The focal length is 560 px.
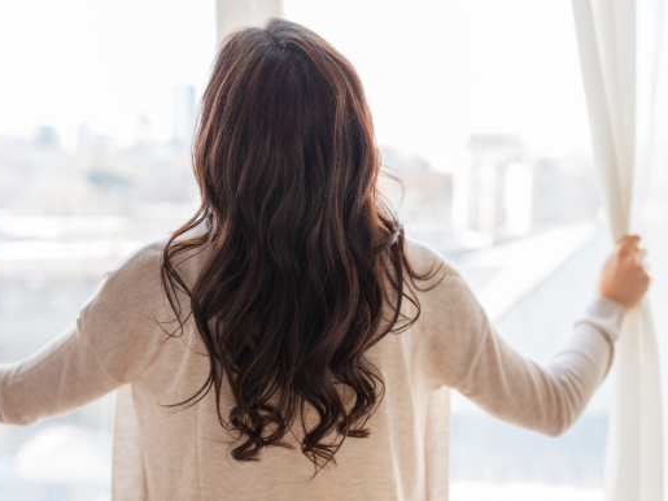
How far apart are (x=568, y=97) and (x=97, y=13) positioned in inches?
41.5

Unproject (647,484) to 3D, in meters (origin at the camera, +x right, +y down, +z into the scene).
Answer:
(0.59, 0.44, 1.10)

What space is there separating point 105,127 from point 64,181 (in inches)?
6.1

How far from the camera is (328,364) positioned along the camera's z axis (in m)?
0.80

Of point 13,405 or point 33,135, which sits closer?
point 13,405

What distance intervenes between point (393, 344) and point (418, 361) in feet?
0.23

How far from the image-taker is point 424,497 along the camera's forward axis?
1.05 metres

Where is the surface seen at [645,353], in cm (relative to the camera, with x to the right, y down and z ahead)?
(59, 20, 110)

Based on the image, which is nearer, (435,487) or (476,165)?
(435,487)

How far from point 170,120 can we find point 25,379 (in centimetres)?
62

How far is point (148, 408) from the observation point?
885mm

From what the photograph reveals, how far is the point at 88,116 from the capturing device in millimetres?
1210

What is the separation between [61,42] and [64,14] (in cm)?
6

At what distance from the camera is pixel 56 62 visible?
1.18m

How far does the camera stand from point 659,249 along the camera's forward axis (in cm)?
115

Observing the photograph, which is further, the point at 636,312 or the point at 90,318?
the point at 636,312

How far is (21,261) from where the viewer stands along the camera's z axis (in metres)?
1.25

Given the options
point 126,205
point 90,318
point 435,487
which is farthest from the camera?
point 126,205

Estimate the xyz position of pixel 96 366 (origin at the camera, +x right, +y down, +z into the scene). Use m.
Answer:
(-0.36, 0.18, 0.83)

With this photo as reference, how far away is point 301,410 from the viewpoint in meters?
0.81

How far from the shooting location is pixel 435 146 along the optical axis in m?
1.28

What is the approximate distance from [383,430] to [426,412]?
184 mm

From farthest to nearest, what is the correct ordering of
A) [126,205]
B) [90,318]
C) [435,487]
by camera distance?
1. [126,205]
2. [435,487]
3. [90,318]
